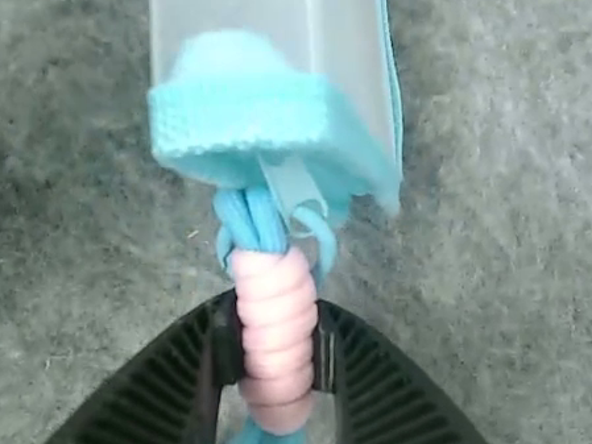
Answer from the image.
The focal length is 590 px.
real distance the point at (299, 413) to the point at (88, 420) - 5.2 centimetres
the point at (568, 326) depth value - 21.2 centimetres
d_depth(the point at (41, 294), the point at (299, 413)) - 5.7 centimetres
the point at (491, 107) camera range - 21.7 centimetres
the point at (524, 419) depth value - 20.5 centimetres
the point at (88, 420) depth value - 9.2 centimetres
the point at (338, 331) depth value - 12.5 centimetres
